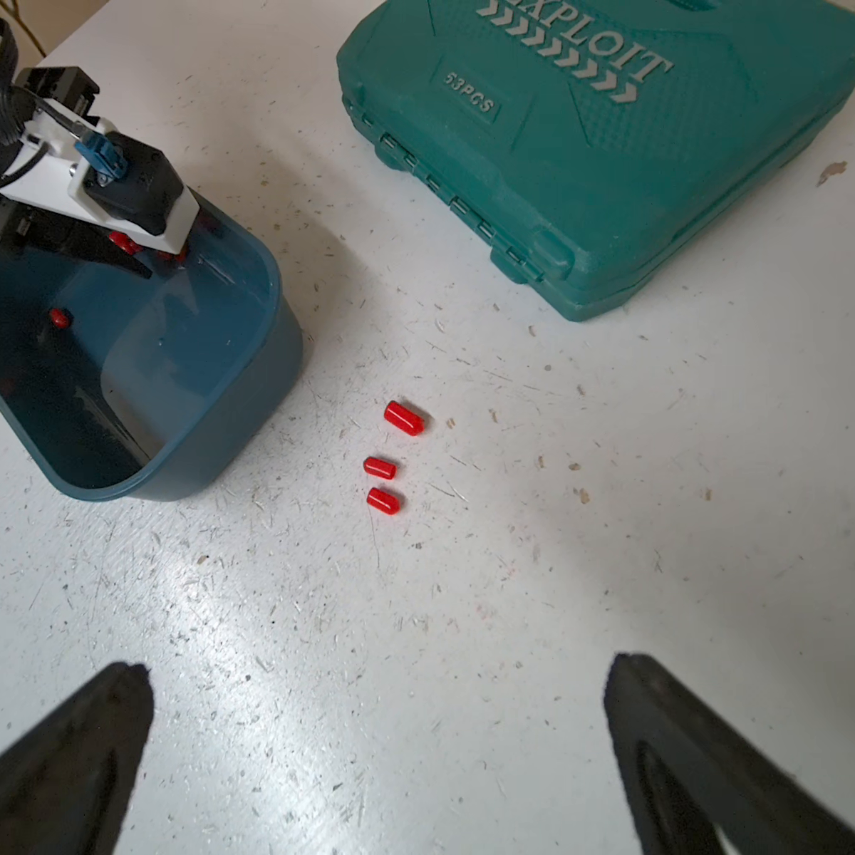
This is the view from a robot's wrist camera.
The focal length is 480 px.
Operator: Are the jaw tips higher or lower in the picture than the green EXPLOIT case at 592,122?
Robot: The jaw tips are lower in the picture.
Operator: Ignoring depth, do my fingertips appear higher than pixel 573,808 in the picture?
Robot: Yes.
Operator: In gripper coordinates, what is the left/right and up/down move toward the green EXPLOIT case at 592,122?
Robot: Move the gripper 11.5cm right and 10.5cm up.
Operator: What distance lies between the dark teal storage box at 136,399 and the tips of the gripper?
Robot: Around 29.6cm, I'd say.
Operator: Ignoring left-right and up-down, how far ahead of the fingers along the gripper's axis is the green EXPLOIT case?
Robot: The green EXPLOIT case: 22.6cm.
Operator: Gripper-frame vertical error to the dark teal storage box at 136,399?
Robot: It's 5.0cm down.
